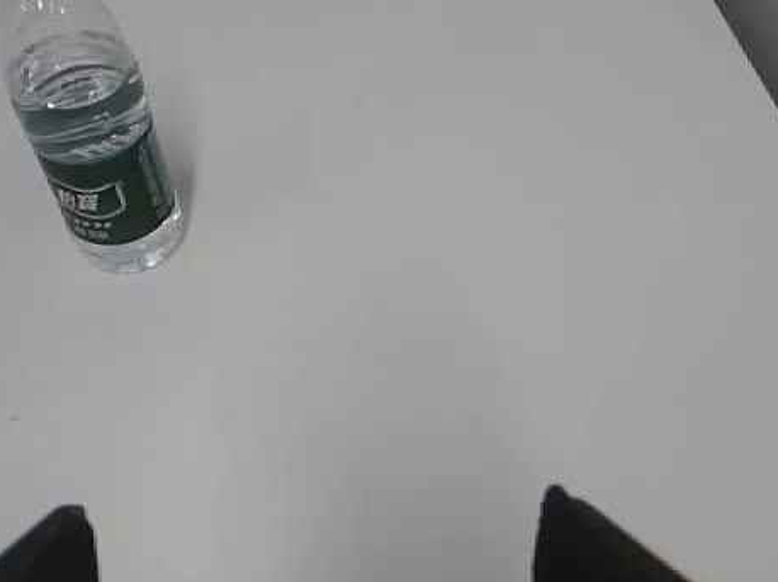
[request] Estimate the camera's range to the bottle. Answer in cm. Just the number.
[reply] 37
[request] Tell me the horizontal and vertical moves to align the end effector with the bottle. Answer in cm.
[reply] 9 left; 1 up
